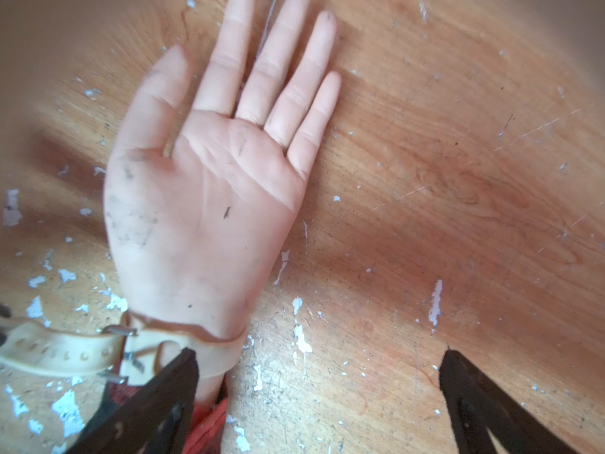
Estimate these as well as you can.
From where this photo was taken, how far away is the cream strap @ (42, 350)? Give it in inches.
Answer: 3.5
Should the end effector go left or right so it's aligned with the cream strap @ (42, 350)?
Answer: left
